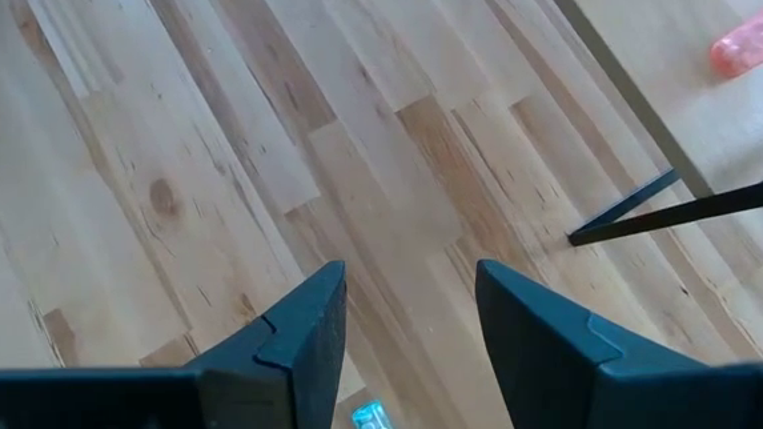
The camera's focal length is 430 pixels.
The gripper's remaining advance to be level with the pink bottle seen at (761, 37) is 139 millimeters.
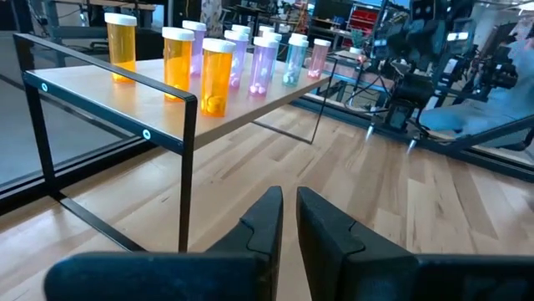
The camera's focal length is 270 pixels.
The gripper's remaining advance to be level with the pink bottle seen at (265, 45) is 211 millimeters.
